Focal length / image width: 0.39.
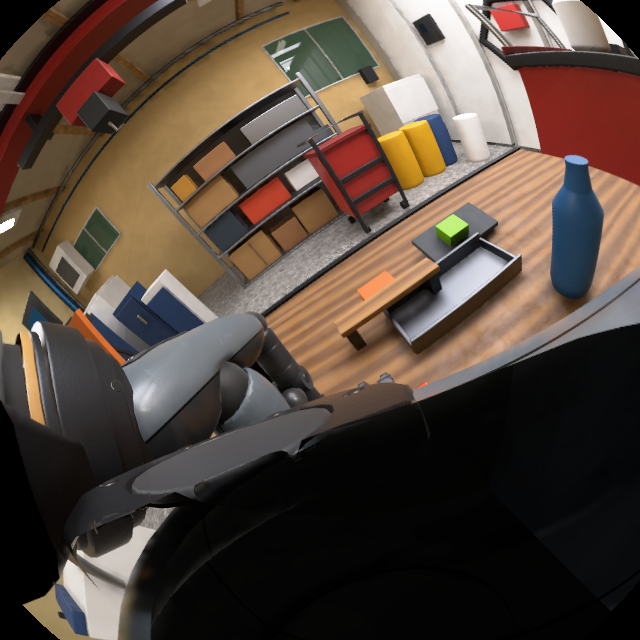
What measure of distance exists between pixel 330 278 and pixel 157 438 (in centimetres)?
73.8

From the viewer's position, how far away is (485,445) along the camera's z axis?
0.042m

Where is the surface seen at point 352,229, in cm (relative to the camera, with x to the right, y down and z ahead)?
(39.2, -109.0, 284.4)

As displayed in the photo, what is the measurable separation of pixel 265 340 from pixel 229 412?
6.1cm

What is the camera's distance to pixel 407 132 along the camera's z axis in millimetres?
2350

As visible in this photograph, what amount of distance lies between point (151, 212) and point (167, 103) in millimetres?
2115

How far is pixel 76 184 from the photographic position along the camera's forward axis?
256.0 centimetres

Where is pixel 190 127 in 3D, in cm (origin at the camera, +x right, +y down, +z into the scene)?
(-225.1, -334.6, 298.6)

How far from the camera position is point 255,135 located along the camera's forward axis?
2.410 meters

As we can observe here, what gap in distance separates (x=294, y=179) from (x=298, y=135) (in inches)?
24.05

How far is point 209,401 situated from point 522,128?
4.028 metres

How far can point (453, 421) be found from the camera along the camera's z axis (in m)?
0.041

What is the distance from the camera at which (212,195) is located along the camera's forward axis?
106.31 inches

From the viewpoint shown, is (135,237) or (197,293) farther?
(197,293)

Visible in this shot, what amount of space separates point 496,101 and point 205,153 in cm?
406.7

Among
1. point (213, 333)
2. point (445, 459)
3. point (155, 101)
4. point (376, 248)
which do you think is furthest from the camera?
point (155, 101)

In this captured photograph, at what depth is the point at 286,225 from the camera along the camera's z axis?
3.218 meters

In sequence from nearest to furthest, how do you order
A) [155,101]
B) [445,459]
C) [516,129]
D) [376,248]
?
[445,459]
[376,248]
[516,129]
[155,101]

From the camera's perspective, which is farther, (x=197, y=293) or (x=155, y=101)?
(x=197, y=293)

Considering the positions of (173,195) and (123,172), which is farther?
(123,172)

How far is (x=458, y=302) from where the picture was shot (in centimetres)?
44.3

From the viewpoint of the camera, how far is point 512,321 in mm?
355

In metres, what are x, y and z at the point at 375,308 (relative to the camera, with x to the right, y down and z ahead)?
(0.106, -0.022, 0.468)
